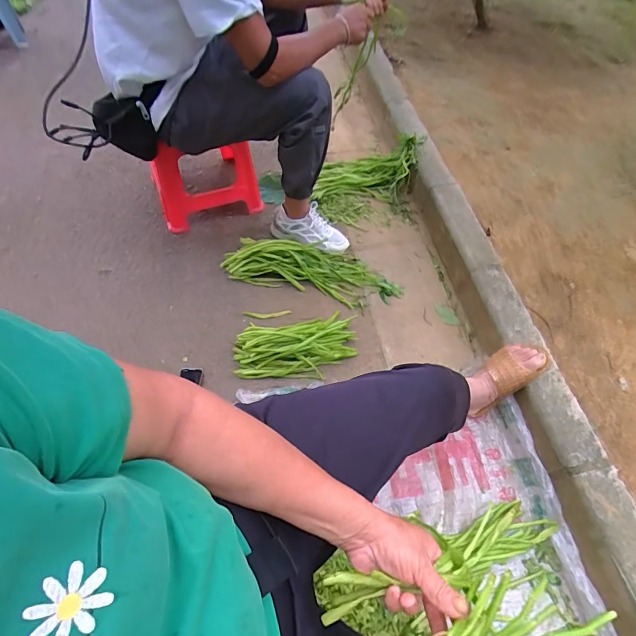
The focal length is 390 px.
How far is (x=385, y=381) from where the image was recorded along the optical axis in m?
0.50

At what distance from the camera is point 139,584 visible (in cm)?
20.3

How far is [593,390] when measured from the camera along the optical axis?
89.8 centimetres

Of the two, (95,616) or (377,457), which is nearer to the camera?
(95,616)

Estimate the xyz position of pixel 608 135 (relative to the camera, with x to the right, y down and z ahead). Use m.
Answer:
(1.053, -0.660, 1.397)

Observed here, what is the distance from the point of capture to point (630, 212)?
3.796 ft

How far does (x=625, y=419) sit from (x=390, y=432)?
72.6 centimetres

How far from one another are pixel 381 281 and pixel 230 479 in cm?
78.0

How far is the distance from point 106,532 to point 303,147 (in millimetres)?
770

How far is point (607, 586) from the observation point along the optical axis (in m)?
0.66

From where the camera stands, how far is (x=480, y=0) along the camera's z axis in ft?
5.26

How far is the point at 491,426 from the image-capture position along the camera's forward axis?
87.7 centimetres

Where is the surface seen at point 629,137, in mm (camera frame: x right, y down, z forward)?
(1113, -646, 1382)

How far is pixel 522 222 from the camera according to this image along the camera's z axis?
114.2 centimetres

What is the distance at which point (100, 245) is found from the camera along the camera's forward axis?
104.7 cm

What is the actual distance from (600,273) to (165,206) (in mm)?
1218

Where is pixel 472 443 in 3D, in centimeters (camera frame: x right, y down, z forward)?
(34.0, 27.7, 85.0)

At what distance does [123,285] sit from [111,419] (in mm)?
867

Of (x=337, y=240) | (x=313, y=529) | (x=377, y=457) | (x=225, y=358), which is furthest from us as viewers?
(x=337, y=240)

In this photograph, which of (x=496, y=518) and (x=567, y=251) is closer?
(x=496, y=518)

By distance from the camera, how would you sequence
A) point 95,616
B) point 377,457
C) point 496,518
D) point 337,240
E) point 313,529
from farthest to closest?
point 337,240
point 496,518
point 377,457
point 313,529
point 95,616

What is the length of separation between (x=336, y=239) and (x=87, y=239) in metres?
0.70

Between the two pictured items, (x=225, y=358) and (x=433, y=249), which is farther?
(x=433, y=249)
